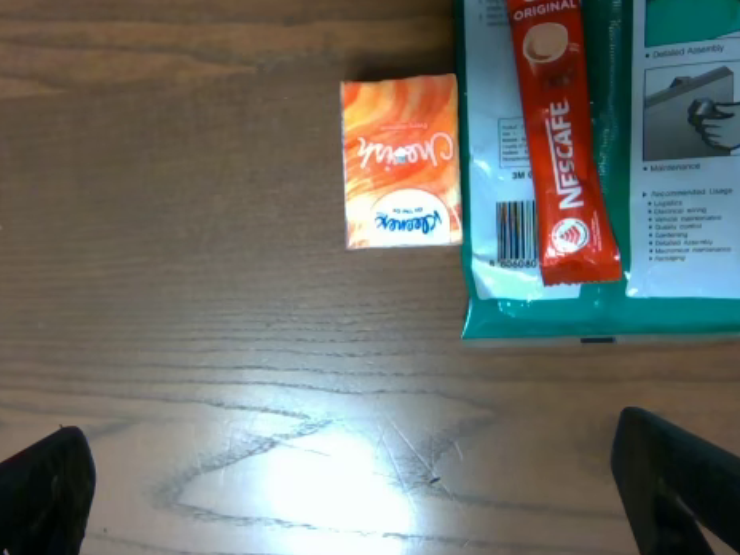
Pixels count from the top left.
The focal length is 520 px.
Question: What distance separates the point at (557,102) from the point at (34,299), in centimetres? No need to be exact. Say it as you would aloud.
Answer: twenty-eight centimetres

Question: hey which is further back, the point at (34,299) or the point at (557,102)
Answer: the point at (34,299)

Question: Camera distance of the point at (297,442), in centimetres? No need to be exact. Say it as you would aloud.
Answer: twenty-seven centimetres

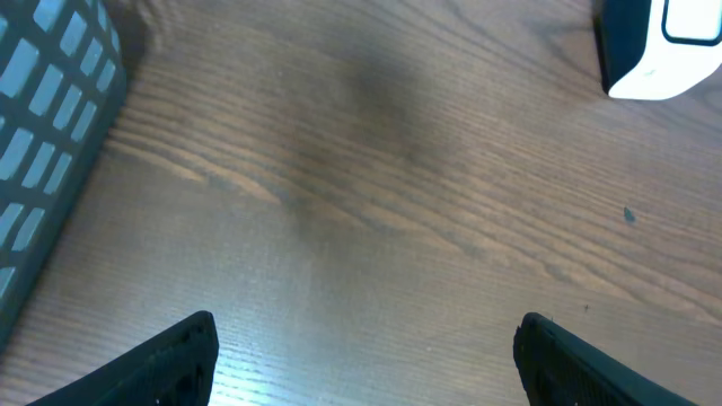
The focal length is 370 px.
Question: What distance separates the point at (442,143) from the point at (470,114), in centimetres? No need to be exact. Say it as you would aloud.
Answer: four centimetres

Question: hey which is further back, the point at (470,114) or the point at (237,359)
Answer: the point at (470,114)

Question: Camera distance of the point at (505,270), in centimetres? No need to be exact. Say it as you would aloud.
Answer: thirty-two centimetres

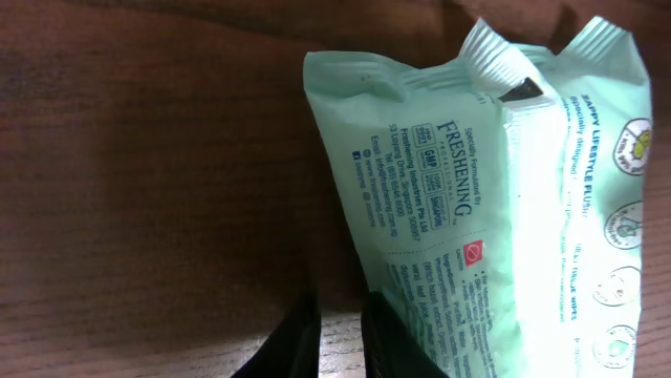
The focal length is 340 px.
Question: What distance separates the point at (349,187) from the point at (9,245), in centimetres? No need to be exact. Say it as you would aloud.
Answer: eight centimetres

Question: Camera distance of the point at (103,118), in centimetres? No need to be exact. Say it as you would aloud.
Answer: eight centimetres

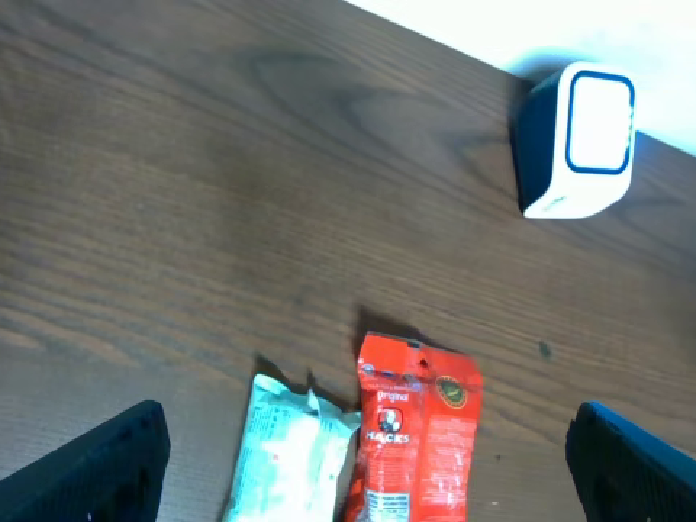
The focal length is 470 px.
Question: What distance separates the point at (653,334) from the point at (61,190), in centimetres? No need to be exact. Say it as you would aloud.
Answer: fifty-four centimetres

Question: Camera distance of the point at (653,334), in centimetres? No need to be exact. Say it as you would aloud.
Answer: forty-seven centimetres

